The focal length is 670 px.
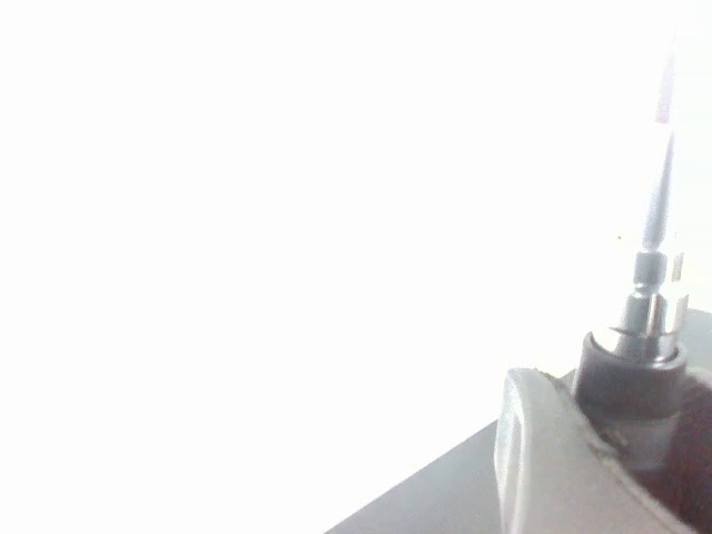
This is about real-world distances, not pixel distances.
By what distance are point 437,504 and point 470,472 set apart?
1.29 inches

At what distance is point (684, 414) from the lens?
105 mm

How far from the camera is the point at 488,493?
0.380 metres

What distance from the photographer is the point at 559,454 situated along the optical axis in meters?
0.083

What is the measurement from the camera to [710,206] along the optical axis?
22.73 inches

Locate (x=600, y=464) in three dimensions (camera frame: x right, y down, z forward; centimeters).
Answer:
(2.9, 2.1, 7.9)

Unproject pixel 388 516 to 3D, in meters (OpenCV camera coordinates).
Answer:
(0.020, 0.128, 0.368)

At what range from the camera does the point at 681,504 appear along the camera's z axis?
107mm

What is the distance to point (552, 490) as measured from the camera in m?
0.074

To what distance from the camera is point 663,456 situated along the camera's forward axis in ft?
0.356

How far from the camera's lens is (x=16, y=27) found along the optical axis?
247mm

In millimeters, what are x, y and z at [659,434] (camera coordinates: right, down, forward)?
(49, 24, 108)

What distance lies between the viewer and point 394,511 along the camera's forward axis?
0.372 metres
